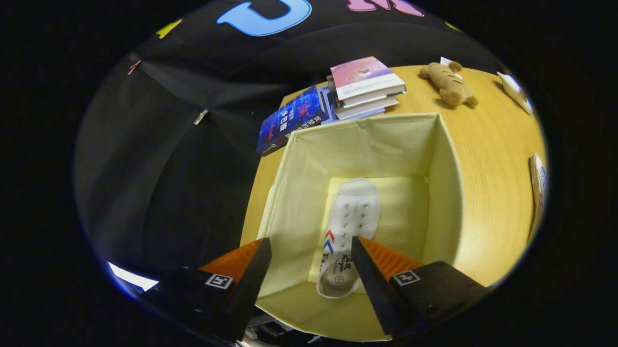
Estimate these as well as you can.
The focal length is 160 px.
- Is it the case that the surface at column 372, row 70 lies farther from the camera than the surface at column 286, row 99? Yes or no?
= no
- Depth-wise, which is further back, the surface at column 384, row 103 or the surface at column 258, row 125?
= surface at column 258, row 125
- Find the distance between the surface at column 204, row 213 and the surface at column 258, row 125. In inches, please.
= 23.8
